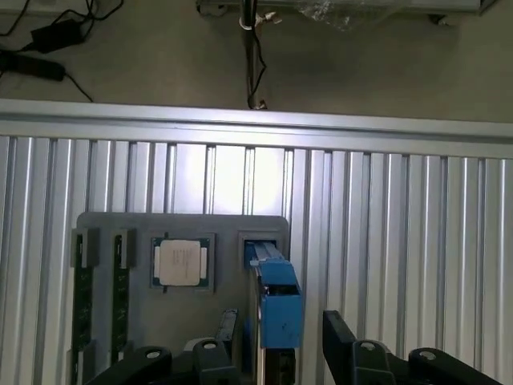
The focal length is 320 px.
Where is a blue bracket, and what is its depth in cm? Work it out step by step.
Location: (280, 292)
Edge pixels: (261, 297), (300, 289)
Size in pixels = √((300 - 261)² + (297 - 289)²) = 40 px
True size ≈ 2.0 cm
Distance = focal length · true size / size in pixels = 320 · 2.0 / 40 = 16.0 cm
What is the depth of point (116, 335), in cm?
27.6
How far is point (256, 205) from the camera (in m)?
0.32
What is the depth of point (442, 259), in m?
0.32
